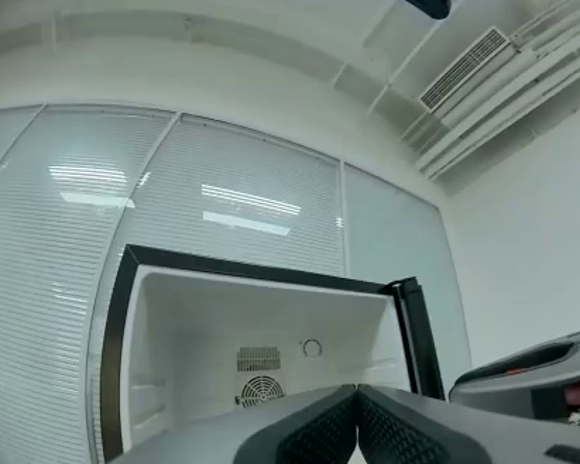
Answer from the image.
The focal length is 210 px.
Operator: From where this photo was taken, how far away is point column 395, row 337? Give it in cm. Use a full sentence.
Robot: From the lens, point column 395, row 337 is about 28.4 cm away.
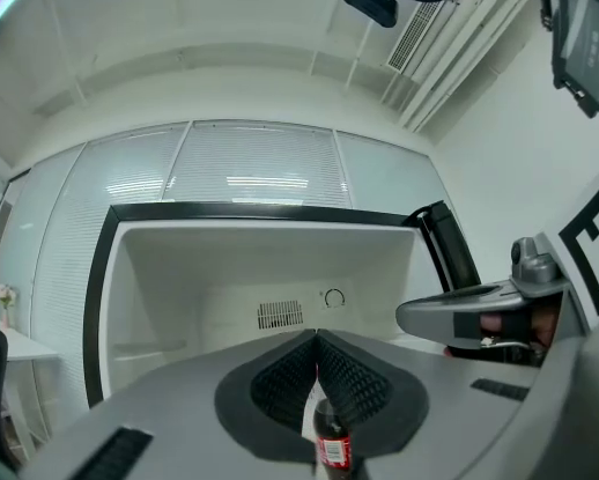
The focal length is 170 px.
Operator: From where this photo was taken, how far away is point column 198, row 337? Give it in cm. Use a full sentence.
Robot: From the lens, point column 198, row 337 is about 26.1 cm away.
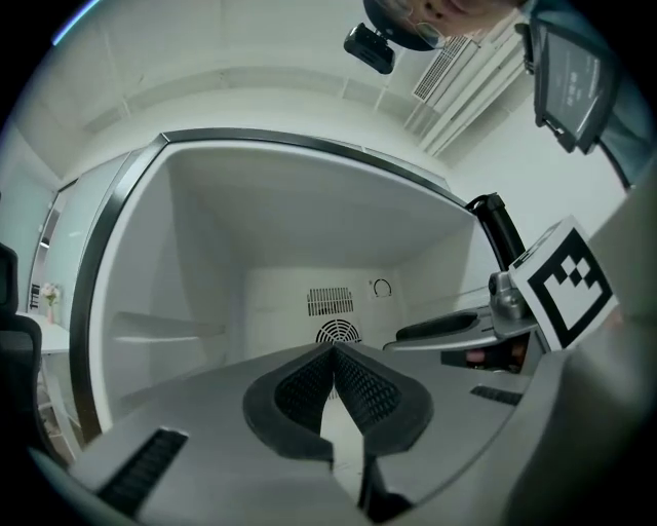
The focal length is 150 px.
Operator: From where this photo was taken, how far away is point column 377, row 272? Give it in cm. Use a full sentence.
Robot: From the lens, point column 377, row 272 is about 32.0 cm away.
